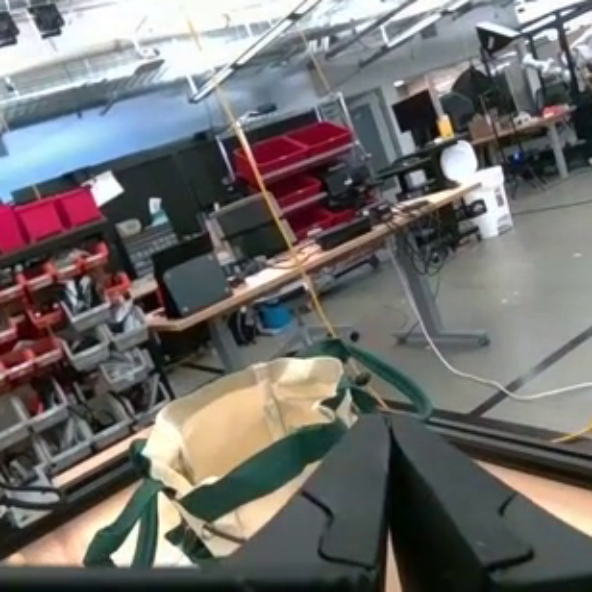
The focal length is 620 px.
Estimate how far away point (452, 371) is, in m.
3.047
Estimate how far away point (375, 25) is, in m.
5.559
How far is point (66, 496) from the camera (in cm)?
72.3
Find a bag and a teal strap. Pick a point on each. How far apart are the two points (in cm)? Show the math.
Bag: at (243, 437), depth ~ 46.4 cm
Teal strap: at (275, 464), depth ~ 30.7 cm
Difference in the image plane ~ 3.8 cm
Depth difference = 46.4 - 30.7 = 15.7 cm
Total distance = sqrt(difference in the image plane**2 + depth difference**2) = sqrt(3.8**2 + 15.7**2) = 16.2 cm
